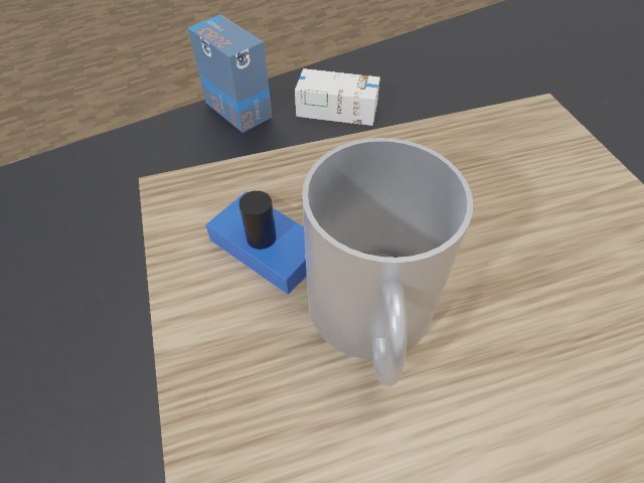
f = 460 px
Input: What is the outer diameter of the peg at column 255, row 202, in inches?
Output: 0.9
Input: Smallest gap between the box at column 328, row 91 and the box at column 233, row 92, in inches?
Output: 1.0
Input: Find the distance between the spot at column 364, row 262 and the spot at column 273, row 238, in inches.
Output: 5.1
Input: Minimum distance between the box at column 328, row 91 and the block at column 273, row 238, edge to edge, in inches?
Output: 5.1
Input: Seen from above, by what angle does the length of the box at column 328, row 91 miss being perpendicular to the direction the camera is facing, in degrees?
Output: 11
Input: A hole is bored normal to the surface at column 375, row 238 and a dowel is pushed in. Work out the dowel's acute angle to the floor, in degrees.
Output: 0
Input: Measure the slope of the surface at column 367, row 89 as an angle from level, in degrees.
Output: 0
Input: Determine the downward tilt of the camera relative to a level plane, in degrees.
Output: 52
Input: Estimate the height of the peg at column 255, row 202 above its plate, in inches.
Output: 1.5
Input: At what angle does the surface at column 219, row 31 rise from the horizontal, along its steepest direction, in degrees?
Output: 0
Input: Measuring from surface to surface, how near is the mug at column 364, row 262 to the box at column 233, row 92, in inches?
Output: 6.9
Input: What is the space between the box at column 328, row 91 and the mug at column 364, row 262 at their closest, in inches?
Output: 6.1
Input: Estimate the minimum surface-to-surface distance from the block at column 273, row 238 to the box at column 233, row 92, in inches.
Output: 3.9
